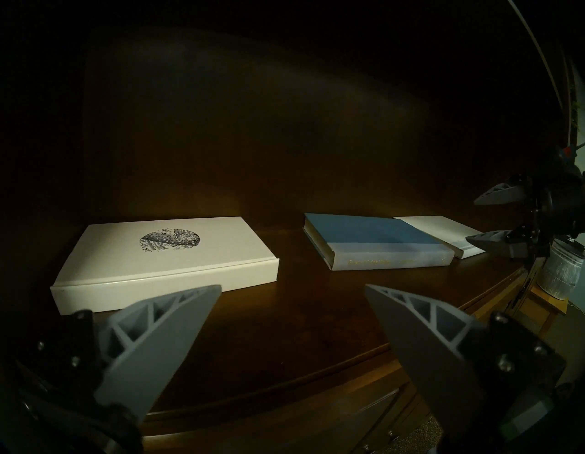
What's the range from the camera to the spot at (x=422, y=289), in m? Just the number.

0.305

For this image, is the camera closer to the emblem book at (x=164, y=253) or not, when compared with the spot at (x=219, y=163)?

Yes.

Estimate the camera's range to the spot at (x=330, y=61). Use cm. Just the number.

34.9

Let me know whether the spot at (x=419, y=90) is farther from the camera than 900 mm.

No.

